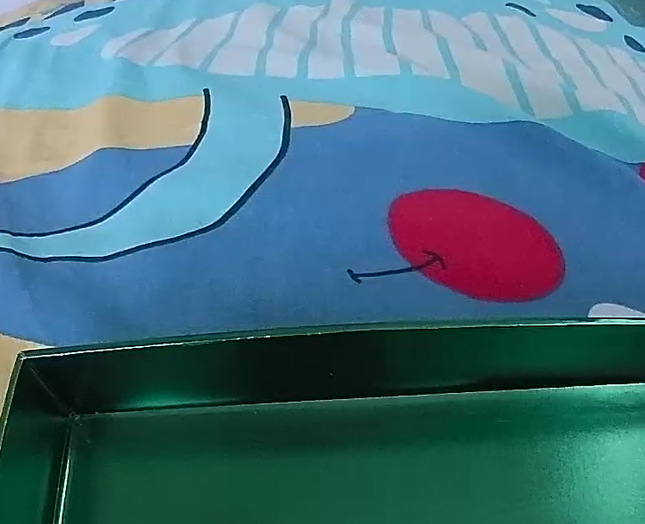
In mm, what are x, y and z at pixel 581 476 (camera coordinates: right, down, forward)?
(75, 55, 129)

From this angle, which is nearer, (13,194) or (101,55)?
(13,194)

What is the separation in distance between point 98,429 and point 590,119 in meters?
0.277

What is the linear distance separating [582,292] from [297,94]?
0.574 feet

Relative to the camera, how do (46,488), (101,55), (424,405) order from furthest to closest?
1. (101,55)
2. (424,405)
3. (46,488)

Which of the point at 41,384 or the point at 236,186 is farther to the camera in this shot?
the point at 236,186

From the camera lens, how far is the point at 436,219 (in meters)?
0.202

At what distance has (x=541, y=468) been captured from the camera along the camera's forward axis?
13.1 centimetres

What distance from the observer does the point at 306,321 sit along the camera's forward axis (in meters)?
0.170

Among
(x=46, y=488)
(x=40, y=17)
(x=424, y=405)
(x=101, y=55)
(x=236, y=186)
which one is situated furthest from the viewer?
(x=40, y=17)

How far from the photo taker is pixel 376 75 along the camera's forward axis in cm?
29.3

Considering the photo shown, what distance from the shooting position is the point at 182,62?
33.2 cm

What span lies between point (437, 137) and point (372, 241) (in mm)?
81

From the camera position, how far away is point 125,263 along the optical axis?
7.53 inches

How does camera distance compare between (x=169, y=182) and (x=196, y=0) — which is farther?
(x=196, y=0)

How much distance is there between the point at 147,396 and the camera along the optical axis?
138 mm

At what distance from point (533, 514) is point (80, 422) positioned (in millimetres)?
131

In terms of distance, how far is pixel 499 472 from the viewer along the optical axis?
5.15 inches

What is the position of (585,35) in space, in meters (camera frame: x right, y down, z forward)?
(0.229, -0.213, 0.401)

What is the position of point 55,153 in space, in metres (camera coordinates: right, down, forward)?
(-0.139, -0.066, 0.262)

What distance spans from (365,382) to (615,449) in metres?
0.079

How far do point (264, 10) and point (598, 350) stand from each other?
0.375m

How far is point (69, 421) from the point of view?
5.36 inches
